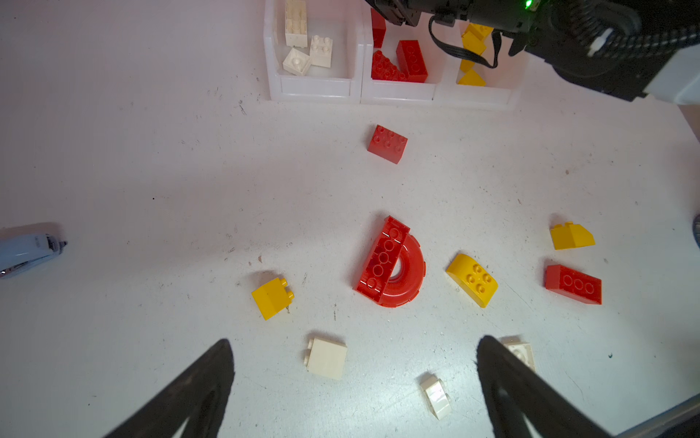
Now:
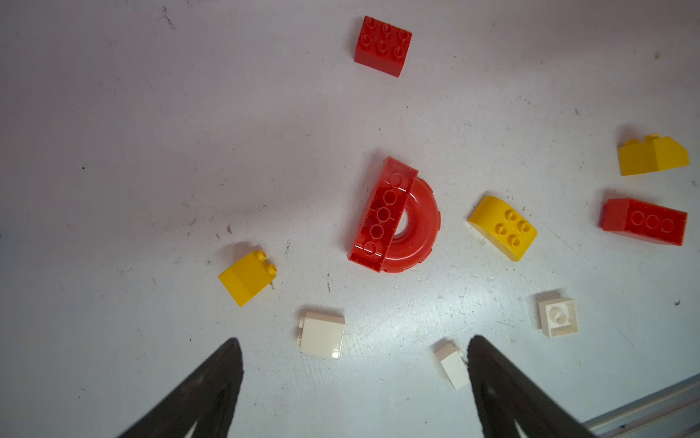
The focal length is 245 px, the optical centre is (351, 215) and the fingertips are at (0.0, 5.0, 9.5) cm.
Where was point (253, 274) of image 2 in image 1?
[278, 295]
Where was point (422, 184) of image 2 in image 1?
[412, 239]
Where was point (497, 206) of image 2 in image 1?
[467, 261]
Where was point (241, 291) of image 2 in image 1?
[268, 307]
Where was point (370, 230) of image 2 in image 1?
[373, 269]
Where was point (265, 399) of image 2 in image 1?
[266, 420]
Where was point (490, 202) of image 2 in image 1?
[462, 258]
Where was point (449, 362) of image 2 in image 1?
[433, 392]
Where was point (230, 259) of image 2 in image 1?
[257, 283]
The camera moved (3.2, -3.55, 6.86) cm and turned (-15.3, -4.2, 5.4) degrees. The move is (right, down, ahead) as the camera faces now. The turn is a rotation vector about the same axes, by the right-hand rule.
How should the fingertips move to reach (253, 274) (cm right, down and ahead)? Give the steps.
Match in image 1: (278, 295)
Lens distortion: small
Corrected for the turn = (278, 295) rotated by (15.3, 4.2, -5.4) degrees = (305, 231)
Disparity in x = 305 - 253 = 52 px
Pixels from centre = 305 - 351 = -46 px
Depth = (focal length * move right - pixels from centre * move ahead) / disparity = (245 * 3.2 - (-46) * 6.86) / 52 = (784 - (-315.56)) / 52 = 1099.56 / 52 = 21.1 cm
Right of the camera ≈ -8.4 cm
Down from the camera ≈ 4.8 cm
From the fingertips = (right, down, depth) - fingertips = (-8.4, 4.8, 21.1) - (0.0, 5.0, 9.5) = (-8.4, -0.2, 11.6) cm
Is that point where the fingertips would close? no
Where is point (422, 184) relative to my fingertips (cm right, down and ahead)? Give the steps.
Match in image 1: (412, 239)
Lens distortion: small, but non-square pixels can throw off triangulation
Depth ≈ 23.8 cm
Right of the camera ≈ 6.9 cm
Down from the camera ≈ -2.8 cm
From the fingertips = (right, down, depth) - fingertips = (6.9, -2.8, 23.8) - (0.0, 5.0, 9.5) = (6.9, -7.8, 14.3) cm
Is that point where the fingertips would close? no
